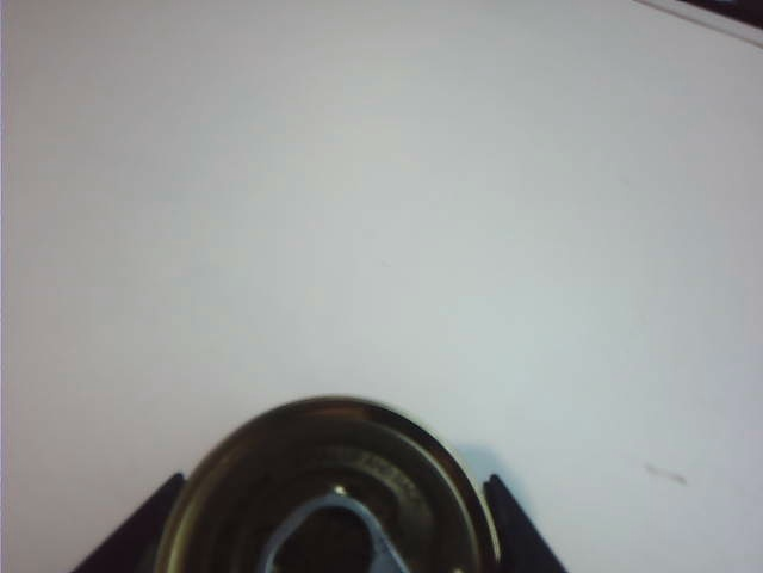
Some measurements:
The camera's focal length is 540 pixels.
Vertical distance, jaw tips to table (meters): 0.101
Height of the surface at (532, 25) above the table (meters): 0.000
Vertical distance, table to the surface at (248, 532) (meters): 0.105
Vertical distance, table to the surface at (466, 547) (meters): 0.106
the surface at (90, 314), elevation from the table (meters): 0.000
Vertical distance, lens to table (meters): 0.200
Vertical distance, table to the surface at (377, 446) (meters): 0.108
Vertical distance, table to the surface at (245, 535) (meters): 0.105
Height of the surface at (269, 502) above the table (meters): 0.106
